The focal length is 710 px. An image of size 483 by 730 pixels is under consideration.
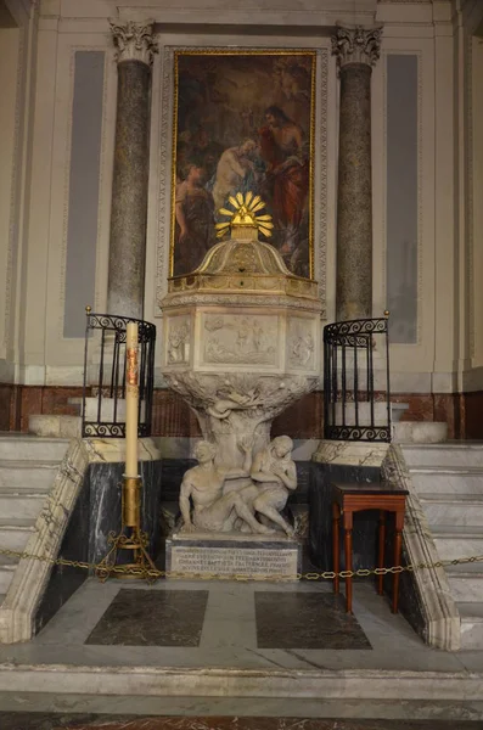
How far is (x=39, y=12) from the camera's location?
28.7ft

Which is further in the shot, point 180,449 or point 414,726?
point 180,449

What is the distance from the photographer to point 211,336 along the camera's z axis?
5.40m

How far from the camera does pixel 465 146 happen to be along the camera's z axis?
27.4ft

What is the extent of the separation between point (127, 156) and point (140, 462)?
4343 mm

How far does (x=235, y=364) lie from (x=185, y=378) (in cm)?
40

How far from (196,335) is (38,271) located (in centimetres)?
392

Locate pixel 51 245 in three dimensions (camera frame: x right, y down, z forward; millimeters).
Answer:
(-2292, -1447, 8586)

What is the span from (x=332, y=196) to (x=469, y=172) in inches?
62.5

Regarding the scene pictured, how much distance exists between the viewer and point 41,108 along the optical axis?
28.6ft

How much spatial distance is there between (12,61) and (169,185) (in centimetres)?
234

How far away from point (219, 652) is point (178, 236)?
232 inches

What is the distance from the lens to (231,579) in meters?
5.08

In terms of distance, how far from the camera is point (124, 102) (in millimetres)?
8477

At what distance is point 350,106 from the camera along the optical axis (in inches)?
331

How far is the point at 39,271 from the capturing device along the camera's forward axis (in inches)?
337

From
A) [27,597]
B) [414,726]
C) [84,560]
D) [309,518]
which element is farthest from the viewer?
[309,518]

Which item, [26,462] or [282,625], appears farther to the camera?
[26,462]

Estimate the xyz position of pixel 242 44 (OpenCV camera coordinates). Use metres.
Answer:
(0.02, -3.96, 8.78)

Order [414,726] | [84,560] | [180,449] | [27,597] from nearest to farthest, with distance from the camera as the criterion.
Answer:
[414,726] → [27,597] → [84,560] → [180,449]

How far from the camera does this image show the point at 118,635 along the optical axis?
386 cm

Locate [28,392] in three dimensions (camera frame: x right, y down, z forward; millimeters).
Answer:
(-2515, 323, 8398)

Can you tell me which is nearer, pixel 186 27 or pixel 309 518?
pixel 309 518
